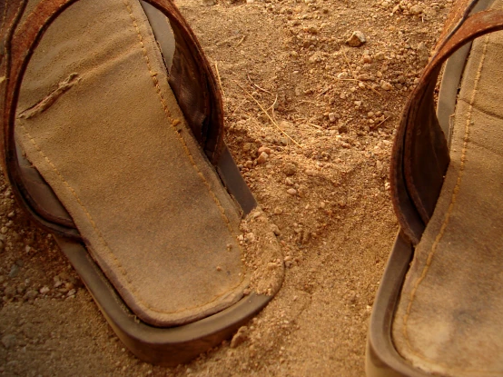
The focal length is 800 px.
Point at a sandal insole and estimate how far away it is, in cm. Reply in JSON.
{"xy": [128, 156], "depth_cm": 40.0}
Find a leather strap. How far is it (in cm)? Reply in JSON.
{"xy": [429, 137], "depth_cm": 37.7}
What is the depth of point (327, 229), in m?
0.393
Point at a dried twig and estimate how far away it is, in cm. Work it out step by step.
Pixel: (268, 114)
Edges: (236, 82), (301, 147)
Span in the image = sqrt((301 - 236)**2 + (147 - 82)**2) = 92 px
Real span ~ 5.1 cm
Depth = focal length * real span / span in the image = 800 * 5.1 / 92 = 44.3 cm
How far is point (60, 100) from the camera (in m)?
0.426
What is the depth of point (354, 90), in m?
0.450
